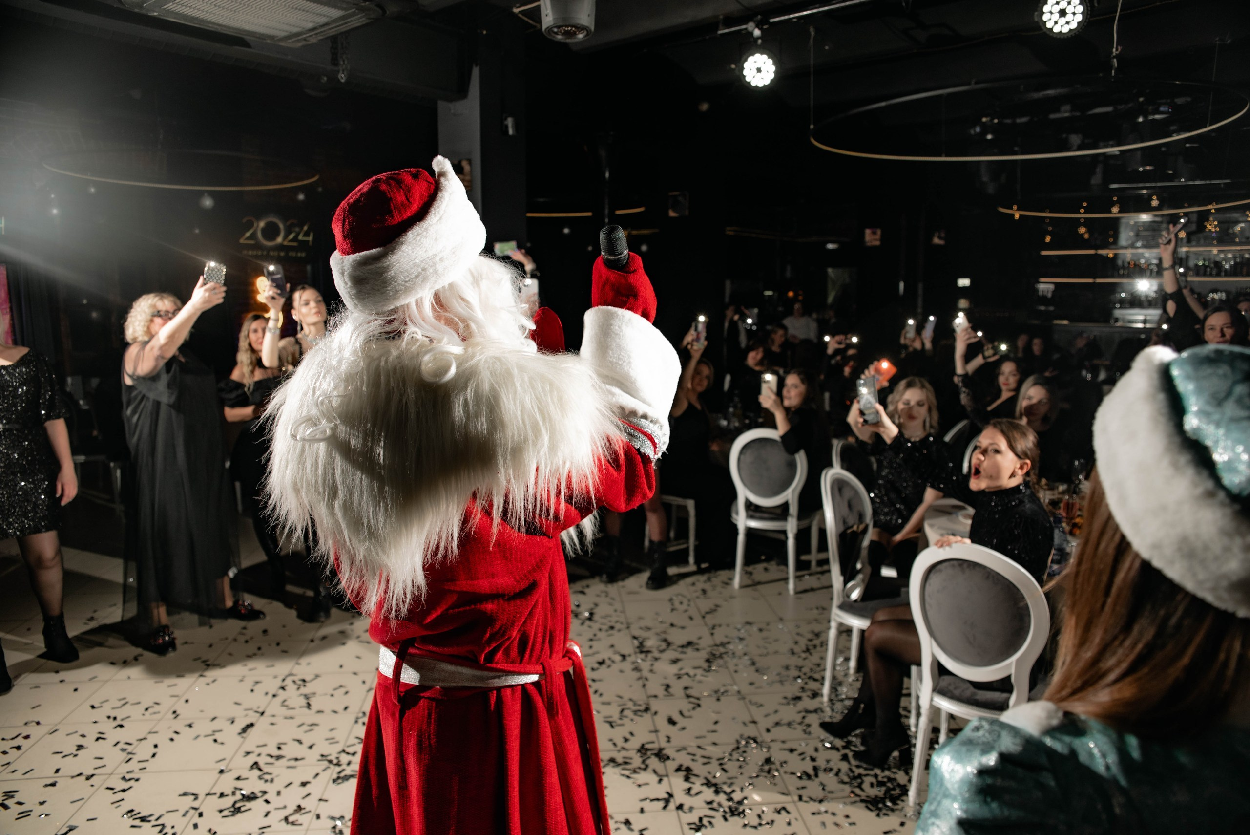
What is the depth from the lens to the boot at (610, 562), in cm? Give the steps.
Edges: (615, 535), (610, 583)
Real size parallel to the image plane ~ 29.6 cm
Size in pixels = sqrt((615 - 610)**2 + (583 - 535)**2) = 48 px
Focal length ~ 830 px
Distance from the camera = focal length * real size / size in pixels = 830 * 29.6 / 48 = 511.8 cm
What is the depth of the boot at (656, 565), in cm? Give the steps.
Edges: (662, 540), (656, 589)
Real size parallel to the image plane ~ 30.0 cm
Size in pixels = sqrt((662 - 656)**2 + (589 - 540)**2) = 49 px
Distance from the camera = focal length * real size / size in pixels = 830 * 30.0 / 49 = 508.2 cm
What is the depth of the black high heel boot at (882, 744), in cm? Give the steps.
Edges: (853, 754), (911, 754)
Real size parallel to the image plane ~ 21.4 cm
Size in pixels = 911 - 853 = 58 px
Distance from the camera = focal length * real size / size in pixels = 830 * 21.4 / 58 = 306.2 cm
